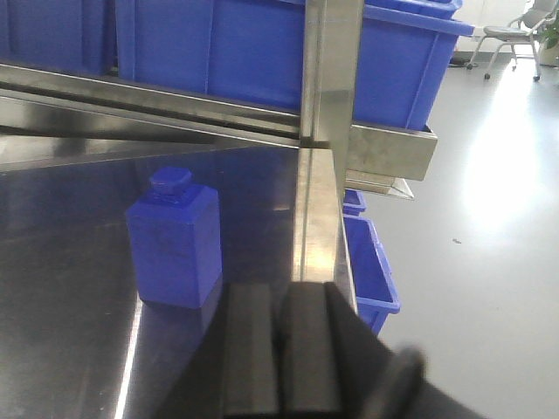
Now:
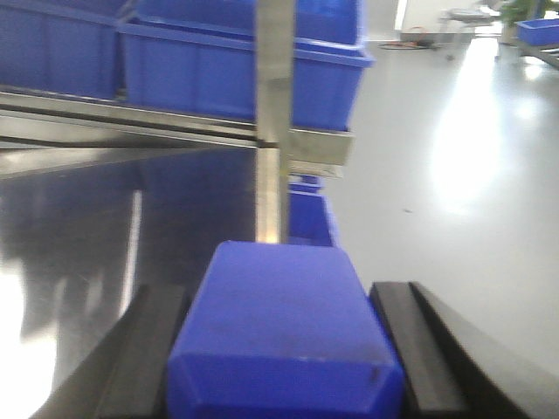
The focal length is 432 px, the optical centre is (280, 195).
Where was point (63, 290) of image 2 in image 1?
out of view
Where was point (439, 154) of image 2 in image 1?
[495, 178]
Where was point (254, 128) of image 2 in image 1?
[296, 121]
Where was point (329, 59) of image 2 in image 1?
[411, 23]
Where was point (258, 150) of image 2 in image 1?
[301, 151]
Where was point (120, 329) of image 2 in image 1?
on the gripper
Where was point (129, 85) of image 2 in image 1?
[121, 54]
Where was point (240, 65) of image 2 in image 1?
[280, 27]
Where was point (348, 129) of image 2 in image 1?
[428, 129]
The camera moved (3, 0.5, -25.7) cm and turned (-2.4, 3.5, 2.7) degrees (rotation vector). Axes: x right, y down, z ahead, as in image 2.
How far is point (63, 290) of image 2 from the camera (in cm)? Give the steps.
Match in image 1: out of view, so can't triangulate
Depth ≈ 46.6 cm
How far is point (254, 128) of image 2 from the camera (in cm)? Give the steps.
Match in image 1: (296, 121)
Lens distortion: small
Without the rotation = (296, 121) rotated by (2.4, -3.5, -2.7) degrees = (266, 102)
Shift in y = 102 − 128 = -26 px
Pixels from centre = 102 − 195 = -93 px
Depth = (focal length × move down − pixels from centre × move ahead) / shift = (432 × 0.5 − (-93) × (-25.7)) / (-26) = (216 − 2390.1) / (-26) = -2174.1 / (-26) = 83.6 cm
